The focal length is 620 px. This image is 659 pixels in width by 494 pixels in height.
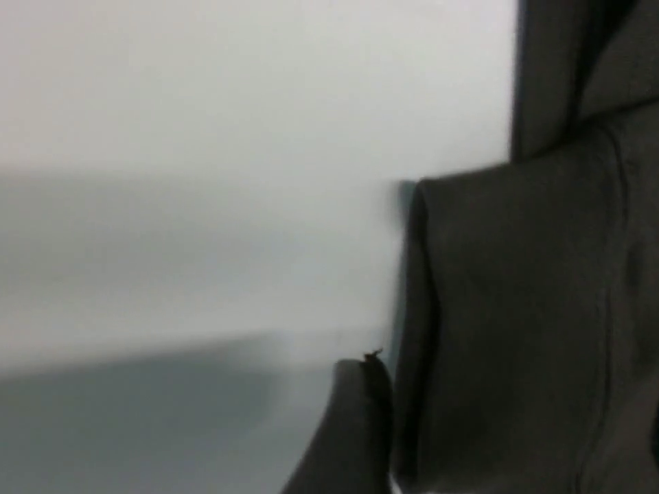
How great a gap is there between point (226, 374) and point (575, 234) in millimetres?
99

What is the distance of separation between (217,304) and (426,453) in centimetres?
7.1

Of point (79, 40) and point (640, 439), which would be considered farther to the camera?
point (640, 439)

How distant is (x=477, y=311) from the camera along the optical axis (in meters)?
0.17

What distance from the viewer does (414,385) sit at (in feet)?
0.54

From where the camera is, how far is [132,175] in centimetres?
13.5

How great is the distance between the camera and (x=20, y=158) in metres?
0.13

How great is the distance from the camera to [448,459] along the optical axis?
17.1 cm

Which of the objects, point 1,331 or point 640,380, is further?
point 640,380

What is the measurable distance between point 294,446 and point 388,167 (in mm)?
76

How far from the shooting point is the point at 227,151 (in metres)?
0.14

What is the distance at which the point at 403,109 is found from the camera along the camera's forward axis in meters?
0.15

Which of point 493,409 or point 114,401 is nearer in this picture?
point 114,401

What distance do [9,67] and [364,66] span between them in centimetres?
7.7

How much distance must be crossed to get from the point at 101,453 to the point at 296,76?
0.10 m

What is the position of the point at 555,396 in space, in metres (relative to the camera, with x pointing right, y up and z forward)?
(0.063, -0.042, 0.178)

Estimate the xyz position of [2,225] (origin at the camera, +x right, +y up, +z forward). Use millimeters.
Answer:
(-69, 5, 128)

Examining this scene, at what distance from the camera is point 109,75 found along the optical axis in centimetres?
12.9

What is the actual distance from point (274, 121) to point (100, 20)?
4.2 centimetres

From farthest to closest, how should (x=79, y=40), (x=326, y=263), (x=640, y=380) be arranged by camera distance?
(x=640, y=380)
(x=326, y=263)
(x=79, y=40)

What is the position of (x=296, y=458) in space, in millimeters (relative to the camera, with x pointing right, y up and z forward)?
(-9, -56, 163)

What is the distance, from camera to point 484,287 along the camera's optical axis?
0.540ft

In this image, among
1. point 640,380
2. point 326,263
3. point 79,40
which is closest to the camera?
point 79,40
